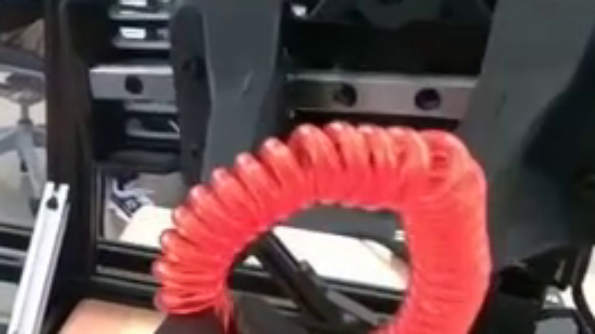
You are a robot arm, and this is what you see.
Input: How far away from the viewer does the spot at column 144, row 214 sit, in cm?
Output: 77.7
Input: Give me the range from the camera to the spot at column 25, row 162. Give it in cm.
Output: 240.1
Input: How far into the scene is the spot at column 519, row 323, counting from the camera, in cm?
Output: 59.1
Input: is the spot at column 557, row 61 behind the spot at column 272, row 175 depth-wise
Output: yes
